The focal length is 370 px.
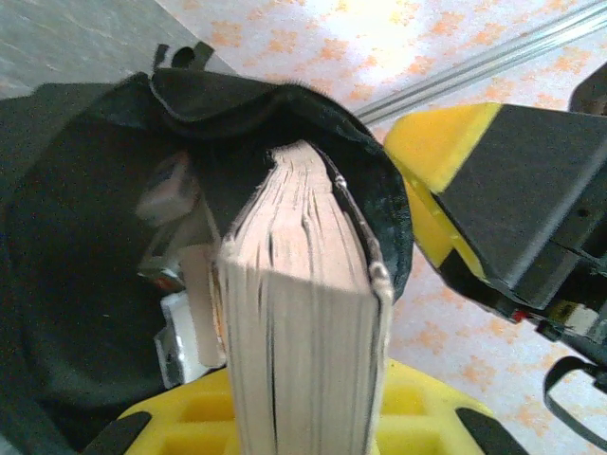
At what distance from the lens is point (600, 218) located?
0.379 ft

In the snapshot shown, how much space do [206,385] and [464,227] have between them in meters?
0.09

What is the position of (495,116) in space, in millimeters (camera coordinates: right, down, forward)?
(62, -35, 117)

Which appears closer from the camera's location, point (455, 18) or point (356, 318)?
point (356, 318)

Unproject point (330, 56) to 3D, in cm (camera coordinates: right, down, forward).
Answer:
(5.6, -30.7, 66.3)

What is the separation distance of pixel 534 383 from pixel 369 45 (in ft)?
2.06

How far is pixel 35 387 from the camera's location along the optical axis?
0.25 metres

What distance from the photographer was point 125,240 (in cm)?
32.5

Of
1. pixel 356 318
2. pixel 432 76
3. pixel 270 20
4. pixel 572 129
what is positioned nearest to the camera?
pixel 356 318

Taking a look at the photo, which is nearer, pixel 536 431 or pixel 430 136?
pixel 430 136

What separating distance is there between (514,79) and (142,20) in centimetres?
65.0

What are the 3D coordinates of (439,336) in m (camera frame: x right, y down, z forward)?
(0.255, 0.196, 0.674)

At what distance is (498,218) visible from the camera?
11.4cm

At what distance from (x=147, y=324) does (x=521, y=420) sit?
0.60m

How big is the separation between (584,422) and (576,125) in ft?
2.15

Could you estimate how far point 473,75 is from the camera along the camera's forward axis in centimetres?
71.9

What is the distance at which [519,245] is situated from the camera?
0.365 ft

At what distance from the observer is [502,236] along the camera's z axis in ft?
0.37

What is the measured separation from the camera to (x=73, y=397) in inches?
10.27

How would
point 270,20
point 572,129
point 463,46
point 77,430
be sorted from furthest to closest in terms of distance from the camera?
point 463,46 > point 270,20 > point 77,430 > point 572,129

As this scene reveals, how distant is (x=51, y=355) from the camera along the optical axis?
260 mm

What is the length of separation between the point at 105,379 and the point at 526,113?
31.5 centimetres

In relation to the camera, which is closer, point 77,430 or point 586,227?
point 586,227
